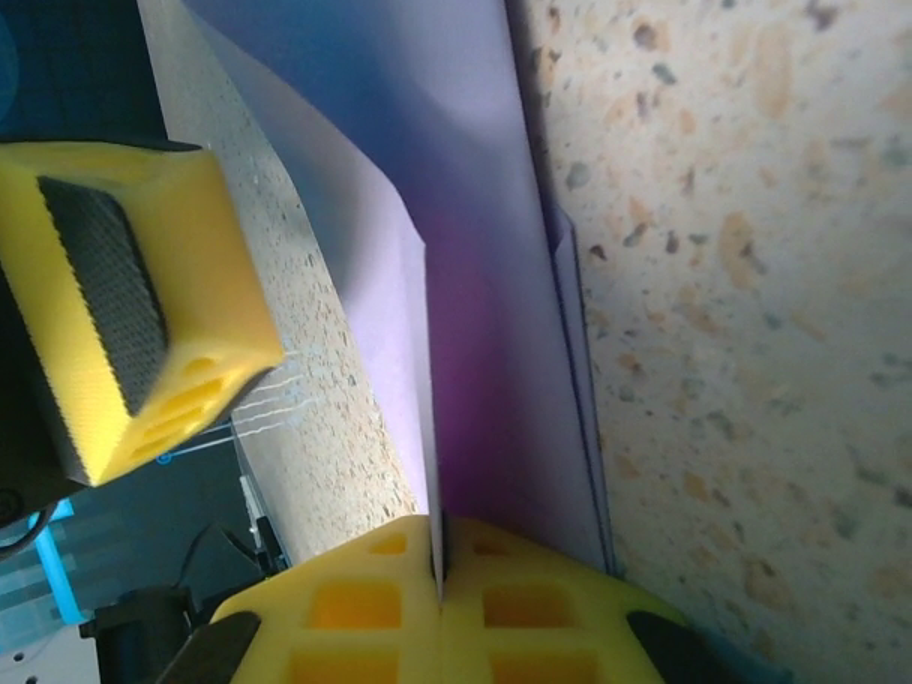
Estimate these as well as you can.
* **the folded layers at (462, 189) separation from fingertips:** 5.6 cm.
